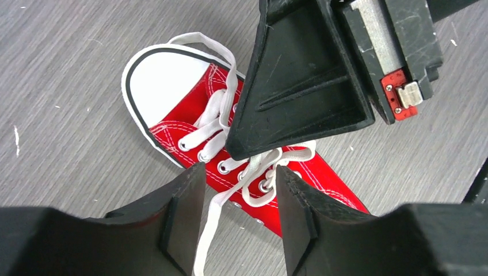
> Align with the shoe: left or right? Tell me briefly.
Left for the shoe.
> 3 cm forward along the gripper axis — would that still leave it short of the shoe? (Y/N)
Y
